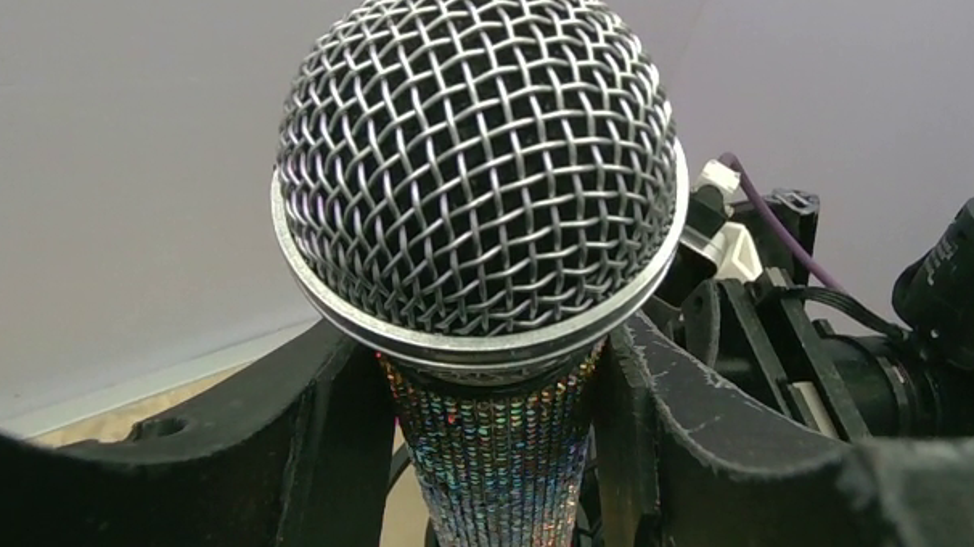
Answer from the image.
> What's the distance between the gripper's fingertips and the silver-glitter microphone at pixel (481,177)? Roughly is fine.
7 cm
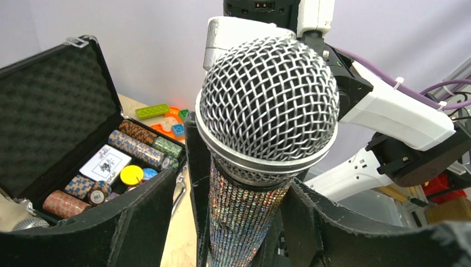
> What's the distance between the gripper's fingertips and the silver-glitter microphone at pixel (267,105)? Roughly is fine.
9 cm
